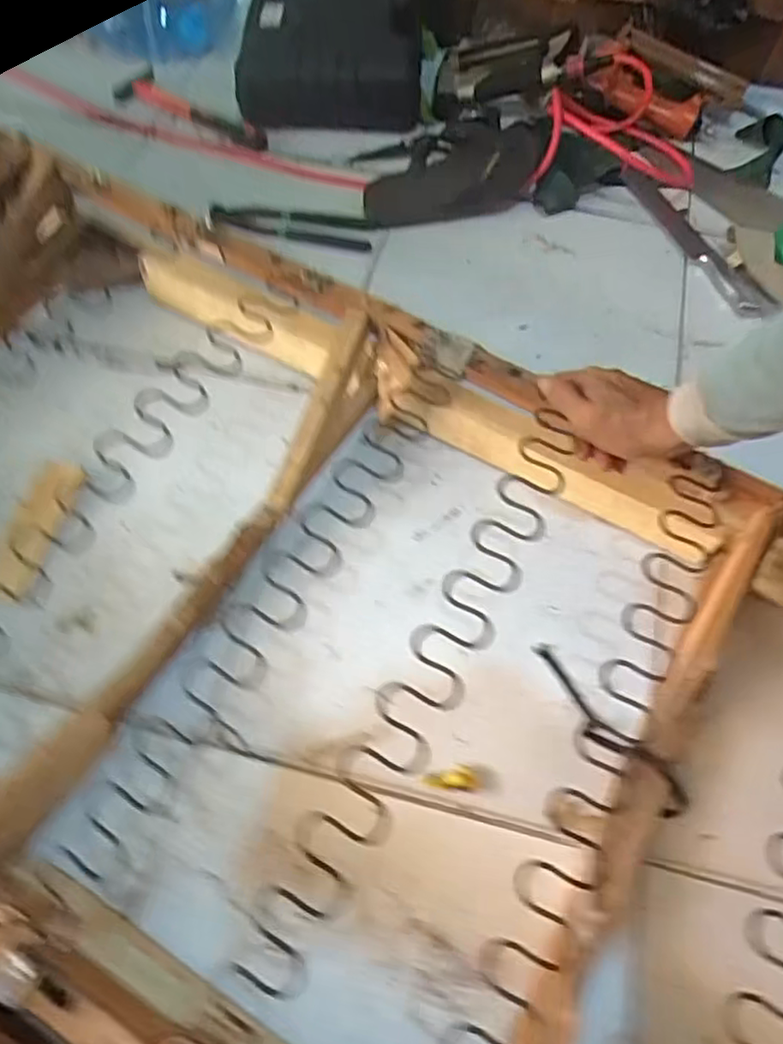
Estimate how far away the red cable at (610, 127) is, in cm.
94.5
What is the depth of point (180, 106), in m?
0.980
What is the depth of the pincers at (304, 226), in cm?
89.7
